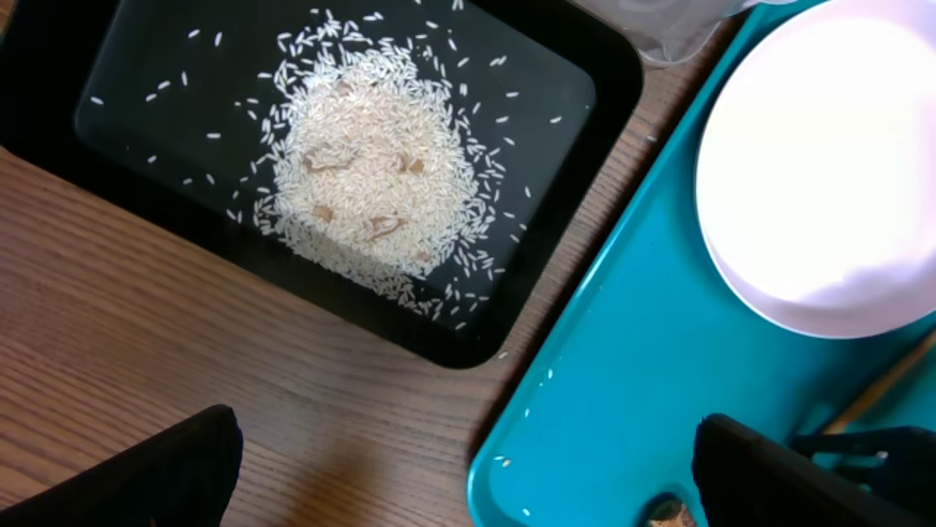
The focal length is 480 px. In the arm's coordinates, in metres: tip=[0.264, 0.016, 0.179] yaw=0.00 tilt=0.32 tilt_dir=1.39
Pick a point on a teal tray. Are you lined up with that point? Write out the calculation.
Teal tray: at (661, 356)
Where the gripper would land: (448, 278)
Error right in the image: about 0.131 m
Error up in the image: about -0.049 m
Image right, in the arm's axes = (cos(yaw), sin(yaw)) = (cos(0.00), sin(0.00)) = (1.000, 0.000)
Image up, in the arm's axes = (-sin(yaw), cos(yaw)) = (0.000, 1.000)
Move = error right * image right + error up * image up = 0.131 * (1.000, 0.000) + (-0.049) * (0.000, 1.000) = (0.131, -0.049) m
Goal = tip + move = (0.264, 0.016) + (0.131, -0.049) = (0.395, -0.033) m
Distance to move = sqrt(0.131^2 + (-0.049)^2) = 0.140 m
Lined up (within 0.02 m)? 0.140 >= 0.02, so no
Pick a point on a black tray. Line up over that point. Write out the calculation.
Black tray: at (60, 30)
Where the gripper would land: (448, 278)
Error right in the image: about -0.188 m
Error up in the image: about 0.125 m
Image right, in the arm's axes = (cos(yaw), sin(yaw)) = (cos(0.00), sin(0.00)) = (1.000, 0.000)
Image up, in the arm's axes = (-sin(yaw), cos(yaw)) = (0.000, 1.000)
Move = error right * image right + error up * image up = -0.188 * (1.000, 0.000) + 0.125 * (0.000, 1.000) = (-0.188, 0.125) m
Goal = tip + move = (0.264, 0.016) + (-0.188, 0.125) = (0.076, 0.141) m
Distance to move = sqrt((-0.188)^2 + 0.125^2) = 0.226 m
Lined up before the move (within 0.02 m)? 0.226 >= 0.02, so no
